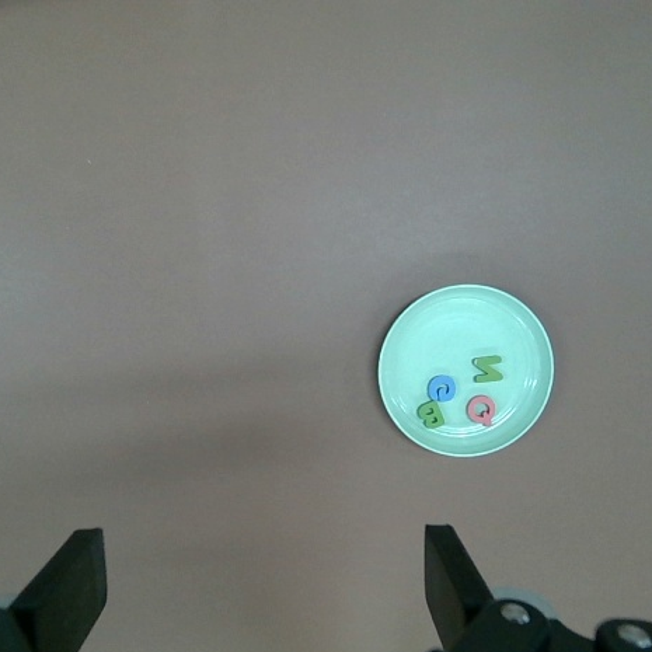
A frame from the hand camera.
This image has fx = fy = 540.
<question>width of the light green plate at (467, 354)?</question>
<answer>7.9 inches</answer>
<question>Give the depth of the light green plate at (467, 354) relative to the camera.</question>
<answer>25.0 inches</answer>
